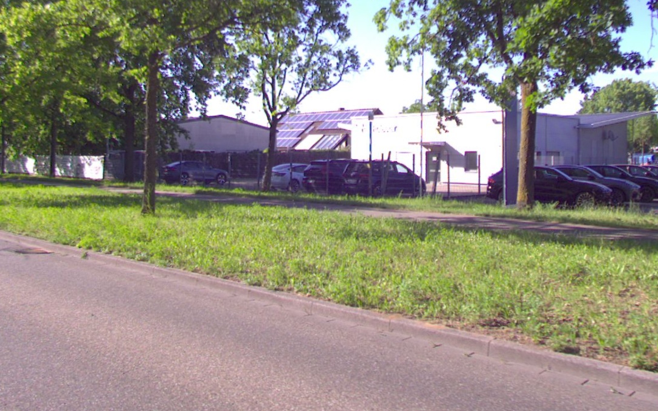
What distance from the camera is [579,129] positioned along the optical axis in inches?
1688

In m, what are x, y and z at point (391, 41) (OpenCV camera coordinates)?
(1.95, -4.98, 18.48)

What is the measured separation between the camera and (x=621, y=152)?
4856 centimetres

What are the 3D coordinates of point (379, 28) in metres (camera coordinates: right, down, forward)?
(1.43, -4.86, 16.71)

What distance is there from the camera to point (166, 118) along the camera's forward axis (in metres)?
34.5

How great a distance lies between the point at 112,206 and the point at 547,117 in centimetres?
3078

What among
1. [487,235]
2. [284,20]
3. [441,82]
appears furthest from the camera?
[441,82]

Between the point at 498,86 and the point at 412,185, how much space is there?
7.83m

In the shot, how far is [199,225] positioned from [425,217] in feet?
17.2

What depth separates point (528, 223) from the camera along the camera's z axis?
13.1 m

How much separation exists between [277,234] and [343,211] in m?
5.49

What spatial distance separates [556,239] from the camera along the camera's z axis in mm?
10057

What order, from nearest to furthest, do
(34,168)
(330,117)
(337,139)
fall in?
(34,168), (337,139), (330,117)

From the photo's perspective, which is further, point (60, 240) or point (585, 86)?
point (585, 86)

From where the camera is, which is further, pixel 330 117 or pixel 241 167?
pixel 330 117

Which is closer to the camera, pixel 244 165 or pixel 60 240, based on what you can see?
pixel 60 240

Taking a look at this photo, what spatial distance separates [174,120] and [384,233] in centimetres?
2729

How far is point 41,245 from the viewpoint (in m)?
10.8

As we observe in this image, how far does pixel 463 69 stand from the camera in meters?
20.5

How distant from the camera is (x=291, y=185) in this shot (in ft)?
92.1

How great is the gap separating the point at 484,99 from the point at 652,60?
7.57 m

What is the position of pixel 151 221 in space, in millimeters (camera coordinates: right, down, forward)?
(-3815, 322, 13283)

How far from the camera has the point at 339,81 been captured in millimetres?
23409
